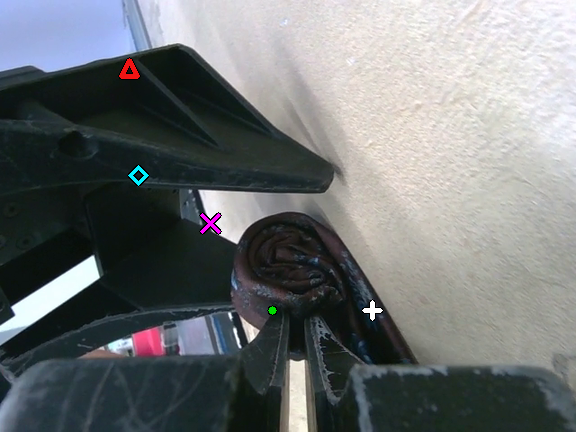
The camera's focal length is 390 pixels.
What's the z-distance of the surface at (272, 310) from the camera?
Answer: 13.3 cm
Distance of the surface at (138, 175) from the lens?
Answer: 12.2 cm
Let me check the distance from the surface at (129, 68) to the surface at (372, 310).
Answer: 11.9 cm
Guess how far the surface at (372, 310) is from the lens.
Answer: 13.2 cm
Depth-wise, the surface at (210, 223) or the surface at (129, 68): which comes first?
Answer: the surface at (129, 68)
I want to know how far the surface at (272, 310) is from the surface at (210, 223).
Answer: 26.1 cm
